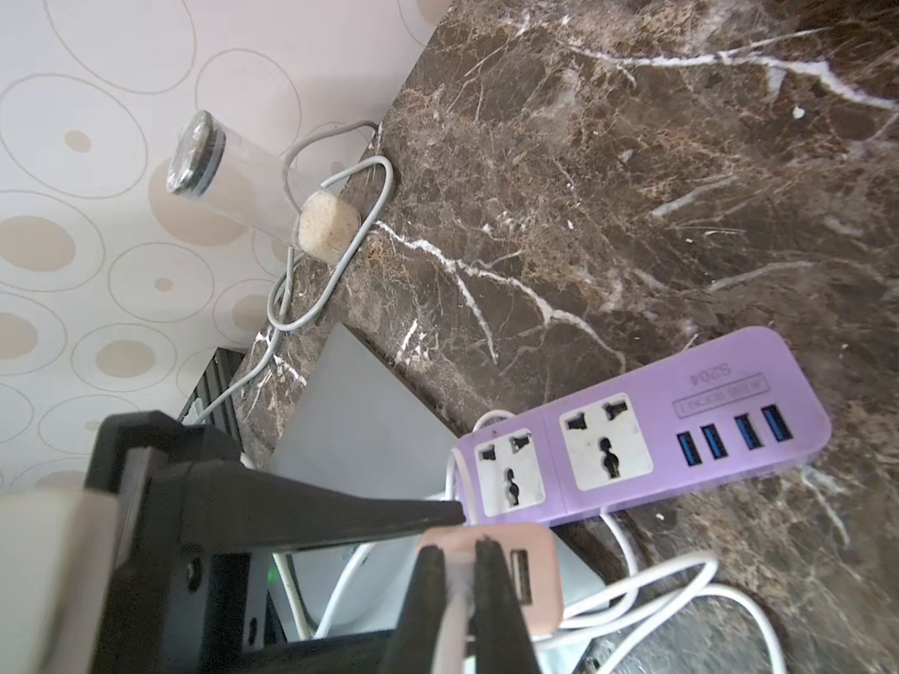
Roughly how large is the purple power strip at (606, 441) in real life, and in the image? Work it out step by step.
True size ~ 14.8 cm
Edge pixels: (472, 478), (809, 386)
Size in the image = sqrt((809 - 472)**2 + (478 - 386)**2) = 349 px
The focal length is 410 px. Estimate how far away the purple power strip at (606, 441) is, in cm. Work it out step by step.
Depth = focal length * true size / size in the image = 410 * 14.8 / 349 = 17.4 cm
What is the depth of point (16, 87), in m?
0.35
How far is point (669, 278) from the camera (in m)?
0.22
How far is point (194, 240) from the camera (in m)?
0.49
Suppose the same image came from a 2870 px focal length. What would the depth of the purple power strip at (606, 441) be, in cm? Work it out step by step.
Depth = focal length * true size / size in the image = 2870 * 14.8 / 349 = 121.7 cm
